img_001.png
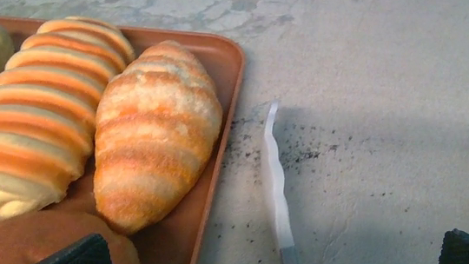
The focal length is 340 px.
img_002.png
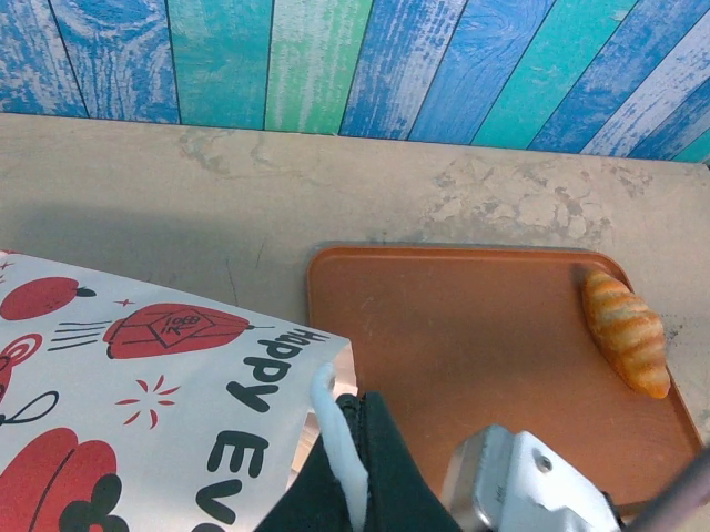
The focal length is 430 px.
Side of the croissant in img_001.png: left.
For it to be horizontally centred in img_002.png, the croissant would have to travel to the left.
